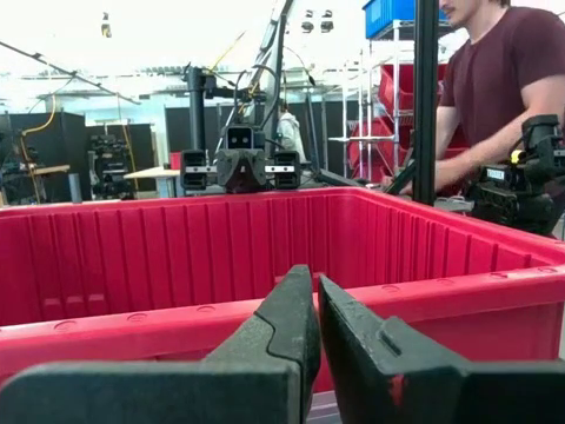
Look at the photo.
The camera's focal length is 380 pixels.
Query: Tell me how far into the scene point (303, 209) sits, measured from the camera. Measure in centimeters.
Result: 58.7 centimeters
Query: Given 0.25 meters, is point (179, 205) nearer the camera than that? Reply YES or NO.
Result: NO
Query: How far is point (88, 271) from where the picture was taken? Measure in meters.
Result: 0.543 meters
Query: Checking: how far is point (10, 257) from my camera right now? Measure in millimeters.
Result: 508 millimeters
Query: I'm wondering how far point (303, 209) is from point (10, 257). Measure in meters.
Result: 0.416 meters
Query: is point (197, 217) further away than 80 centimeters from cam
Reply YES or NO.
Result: NO
